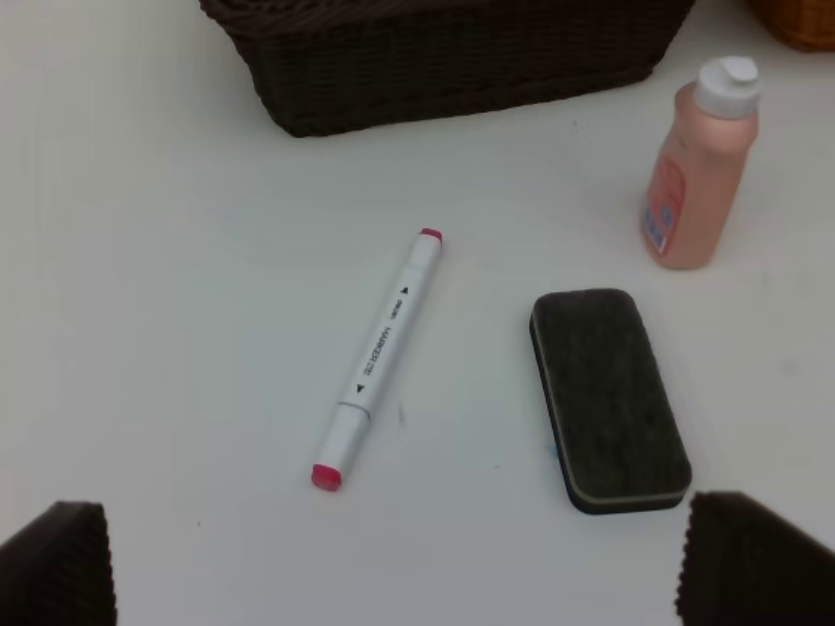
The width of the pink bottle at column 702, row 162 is 0.039 m.
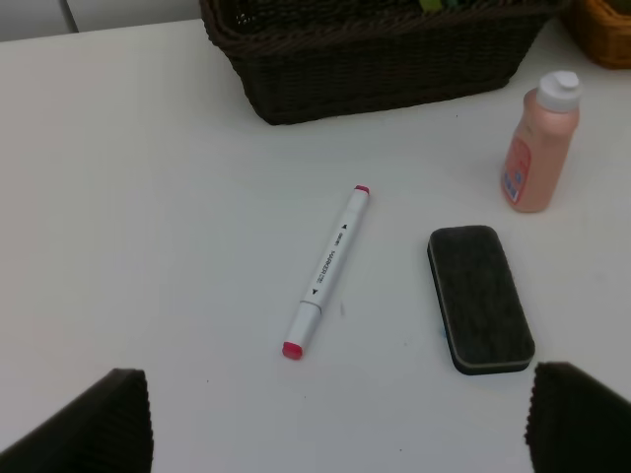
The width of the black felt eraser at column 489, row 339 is 0.052 m.
